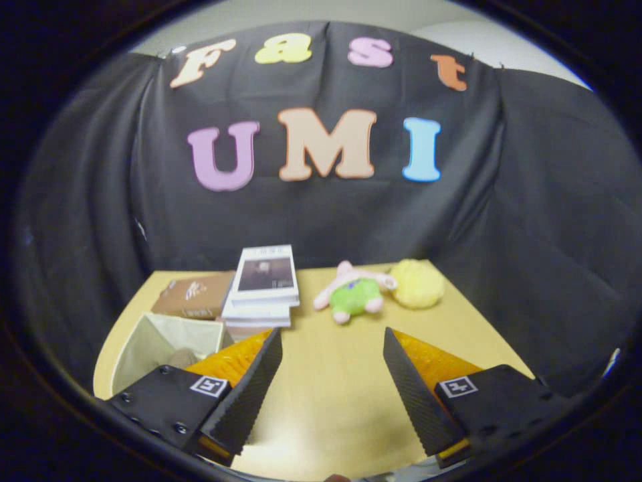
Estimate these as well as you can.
| estimated depth of the brown carton at (192, 298) | 21.1 in |
| greater camera distance (the point at (215, 362), the yellow ball at (418, 284)) | The yellow ball at (418, 284) |
| the green-and-pink plush at (355, 294) distance from viewpoint | 20.5 in |
| Euclidean the yellow ball at (418, 284)–the brown carton at (192, 298) | 25.5 in |
| the point at (319, 404) camera distance | 12.0 in |
| sensor-to-point at (253, 201) distance | 34.2 in |
